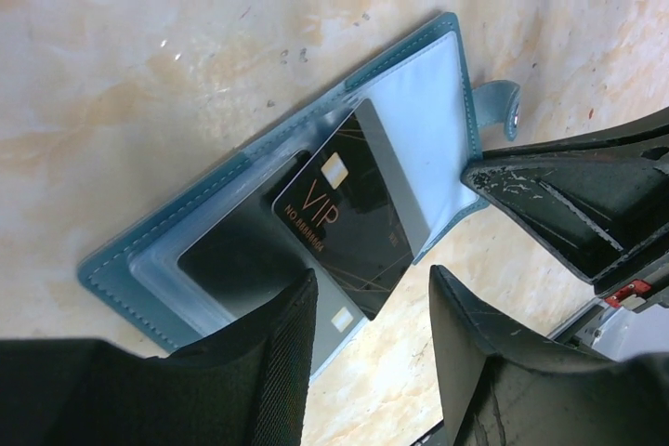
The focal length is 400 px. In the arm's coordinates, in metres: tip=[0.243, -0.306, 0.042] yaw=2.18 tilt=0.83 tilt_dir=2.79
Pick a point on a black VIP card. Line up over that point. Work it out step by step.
Black VIP card: at (334, 208)
Going straight down, the gripper lands at: (350, 260)
Offset right in the picture ≈ -0.006 m
Offset up in the picture ≈ 0.024 m
Picture right, in the arm's axes = (cos(yaw), sin(yaw)) = (cos(2.18), sin(2.18)) = (-0.572, 0.820)
Picture up, in the arm's axes = (-sin(yaw), cos(yaw)) = (-0.820, -0.572)
Move = offset right × picture right + offset up × picture up = -0.006 × (-0.572, 0.820) + 0.024 × (-0.820, -0.572) = (-0.016, -0.019) m
Target = tip + move = (0.243, -0.306) + (-0.016, -0.019) = (0.227, -0.325) m
Length of the move = √((-0.016)² + (-0.019)²) = 0.025 m
Lined up to begin with (within 0.02 m)? 0.025 ≥ 0.02, so no
